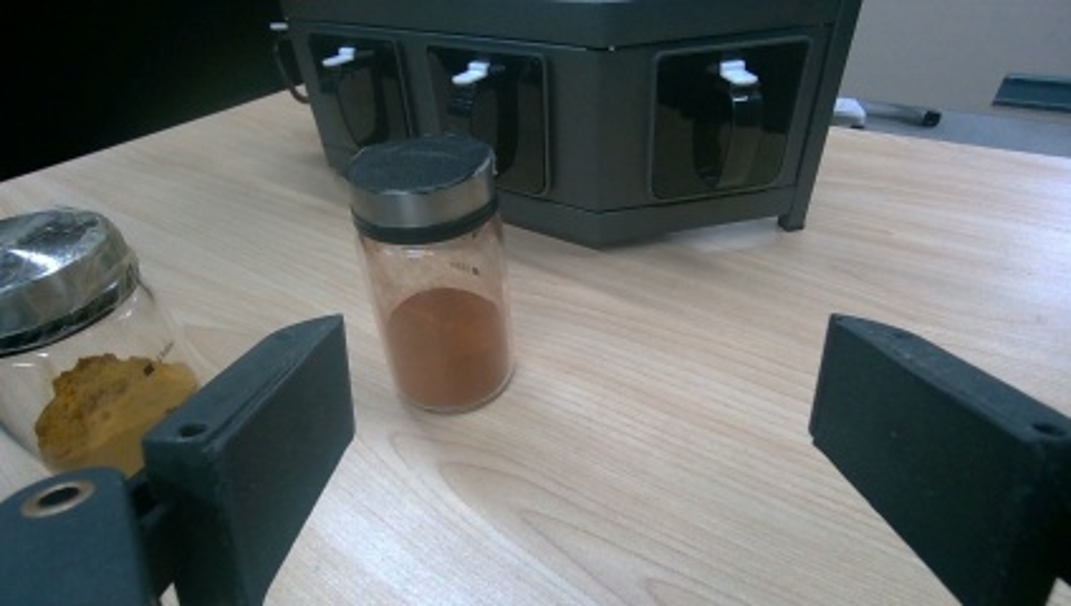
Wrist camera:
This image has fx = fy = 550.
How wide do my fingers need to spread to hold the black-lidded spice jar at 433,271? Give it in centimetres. Around 6.3 cm, I'd say.
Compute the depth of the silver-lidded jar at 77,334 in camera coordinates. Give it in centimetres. It's about 19.5 cm away.
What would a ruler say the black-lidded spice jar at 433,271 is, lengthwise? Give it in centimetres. Maybe 13.5 cm.
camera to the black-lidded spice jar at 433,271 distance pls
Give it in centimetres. The black-lidded spice jar at 433,271 sits about 23.6 cm away.
